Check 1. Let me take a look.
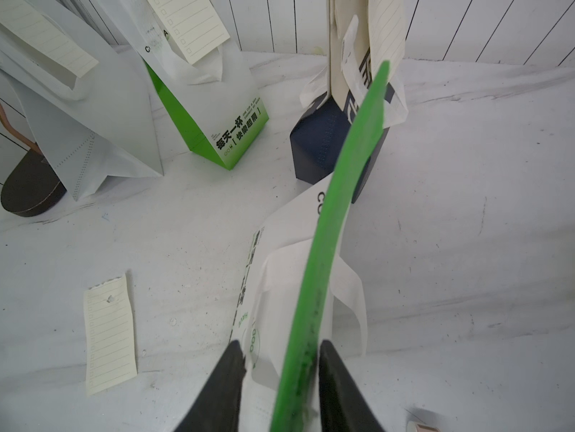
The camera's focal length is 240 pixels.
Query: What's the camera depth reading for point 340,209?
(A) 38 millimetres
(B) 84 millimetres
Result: (B)
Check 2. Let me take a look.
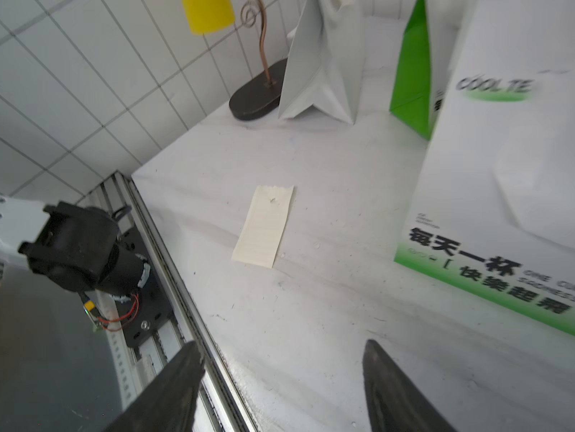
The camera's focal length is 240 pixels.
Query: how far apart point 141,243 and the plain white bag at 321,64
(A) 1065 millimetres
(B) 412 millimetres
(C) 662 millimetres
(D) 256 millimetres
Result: (B)
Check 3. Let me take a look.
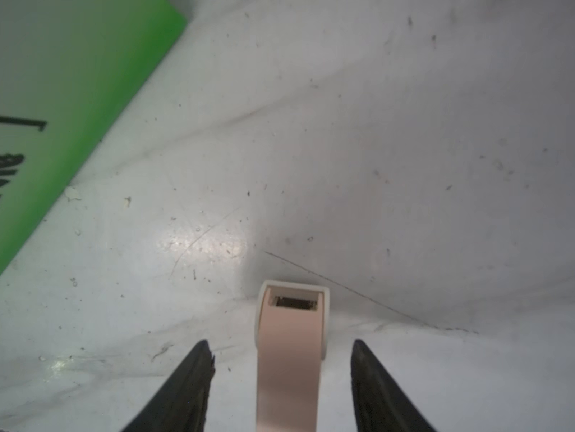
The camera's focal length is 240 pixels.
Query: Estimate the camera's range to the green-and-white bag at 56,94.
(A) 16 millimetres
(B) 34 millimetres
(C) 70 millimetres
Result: (C)
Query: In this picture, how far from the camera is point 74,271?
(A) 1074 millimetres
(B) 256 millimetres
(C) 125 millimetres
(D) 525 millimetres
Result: (C)
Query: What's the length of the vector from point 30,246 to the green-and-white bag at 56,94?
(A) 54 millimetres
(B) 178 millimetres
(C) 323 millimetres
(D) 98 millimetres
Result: (D)
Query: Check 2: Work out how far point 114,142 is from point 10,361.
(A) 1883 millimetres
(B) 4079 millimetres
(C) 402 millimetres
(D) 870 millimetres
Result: (C)
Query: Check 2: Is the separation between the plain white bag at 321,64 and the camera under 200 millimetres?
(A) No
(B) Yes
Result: (A)
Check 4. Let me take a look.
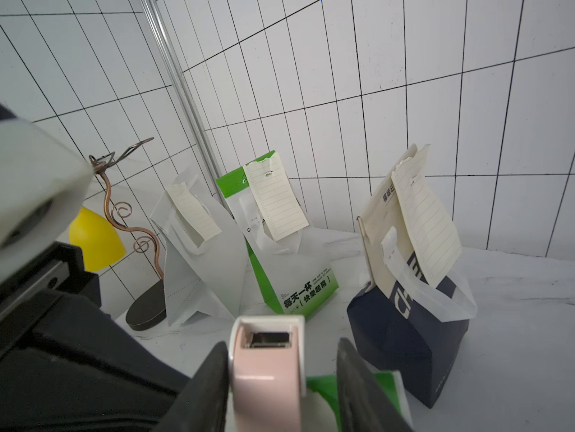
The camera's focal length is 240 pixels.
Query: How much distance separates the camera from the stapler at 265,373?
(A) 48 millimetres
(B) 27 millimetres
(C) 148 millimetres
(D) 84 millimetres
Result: (D)
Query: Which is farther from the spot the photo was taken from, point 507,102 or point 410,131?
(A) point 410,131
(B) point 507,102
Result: (A)
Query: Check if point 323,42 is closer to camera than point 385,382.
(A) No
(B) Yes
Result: (A)
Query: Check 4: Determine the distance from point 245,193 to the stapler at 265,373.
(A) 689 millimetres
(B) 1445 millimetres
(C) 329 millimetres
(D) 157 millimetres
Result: (C)
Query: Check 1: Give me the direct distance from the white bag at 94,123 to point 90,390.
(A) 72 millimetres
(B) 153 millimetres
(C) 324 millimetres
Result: (C)
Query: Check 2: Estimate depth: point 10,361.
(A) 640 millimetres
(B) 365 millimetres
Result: (B)
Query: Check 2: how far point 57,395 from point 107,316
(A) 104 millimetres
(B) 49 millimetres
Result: (A)
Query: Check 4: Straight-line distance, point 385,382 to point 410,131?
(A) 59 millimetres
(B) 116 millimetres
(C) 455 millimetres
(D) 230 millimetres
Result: (C)
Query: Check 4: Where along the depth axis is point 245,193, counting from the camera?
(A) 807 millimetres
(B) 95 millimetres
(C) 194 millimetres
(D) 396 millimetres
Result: (D)
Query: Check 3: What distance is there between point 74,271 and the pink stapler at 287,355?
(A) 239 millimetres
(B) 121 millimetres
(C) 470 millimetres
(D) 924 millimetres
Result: (B)
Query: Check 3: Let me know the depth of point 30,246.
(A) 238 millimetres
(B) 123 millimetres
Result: (B)
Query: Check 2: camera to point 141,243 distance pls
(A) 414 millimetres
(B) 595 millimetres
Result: (A)
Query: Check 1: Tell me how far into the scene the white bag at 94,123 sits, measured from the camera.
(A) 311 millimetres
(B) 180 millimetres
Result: (A)
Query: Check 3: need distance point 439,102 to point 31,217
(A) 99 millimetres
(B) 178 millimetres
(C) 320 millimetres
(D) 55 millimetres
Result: (B)
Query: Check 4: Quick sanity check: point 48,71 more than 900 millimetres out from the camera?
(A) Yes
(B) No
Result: (B)
